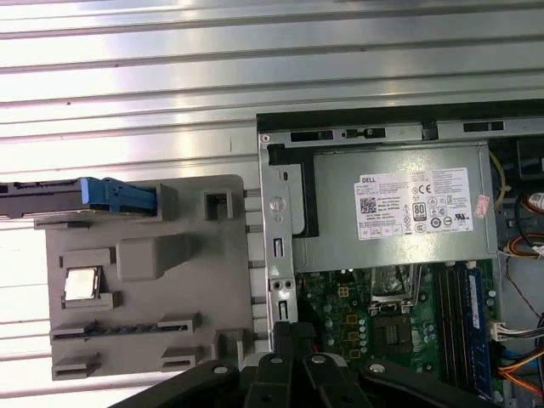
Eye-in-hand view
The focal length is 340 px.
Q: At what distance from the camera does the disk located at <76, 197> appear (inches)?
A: 8.7 in
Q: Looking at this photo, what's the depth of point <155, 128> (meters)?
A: 0.380 m
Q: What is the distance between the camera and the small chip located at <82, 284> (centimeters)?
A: 35.3 cm
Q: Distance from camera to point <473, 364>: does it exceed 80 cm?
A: no
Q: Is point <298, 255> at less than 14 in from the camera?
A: yes
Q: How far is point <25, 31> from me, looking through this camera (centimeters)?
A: 38.2 cm
